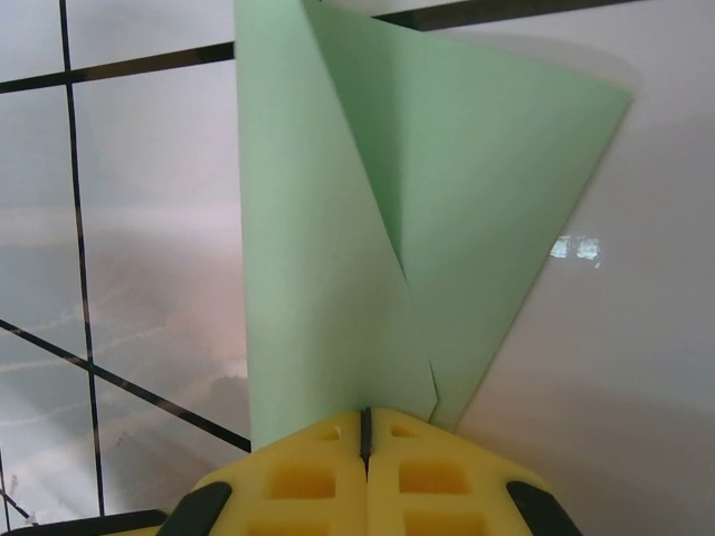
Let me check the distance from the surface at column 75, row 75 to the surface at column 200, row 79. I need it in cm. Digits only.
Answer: 6.0
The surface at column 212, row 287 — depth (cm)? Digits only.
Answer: 11.7
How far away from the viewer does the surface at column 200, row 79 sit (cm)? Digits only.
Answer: 10.9
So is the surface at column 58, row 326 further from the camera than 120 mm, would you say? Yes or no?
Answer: yes
